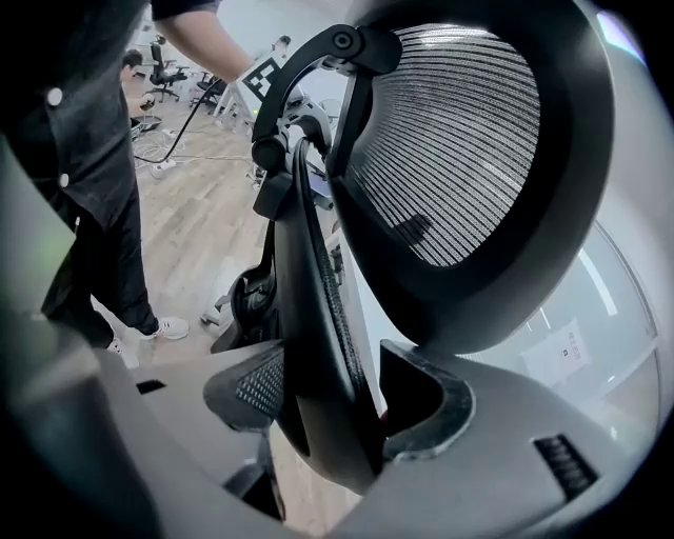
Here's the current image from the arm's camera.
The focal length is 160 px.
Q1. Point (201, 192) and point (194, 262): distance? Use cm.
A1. 64.3cm.

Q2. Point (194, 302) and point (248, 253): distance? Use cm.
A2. 48.9cm.

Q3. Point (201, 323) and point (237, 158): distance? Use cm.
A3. 174.7cm.

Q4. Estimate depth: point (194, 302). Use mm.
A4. 660mm.

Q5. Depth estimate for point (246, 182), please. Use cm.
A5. 134.2cm.

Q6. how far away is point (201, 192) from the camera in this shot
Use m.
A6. 0.950m.

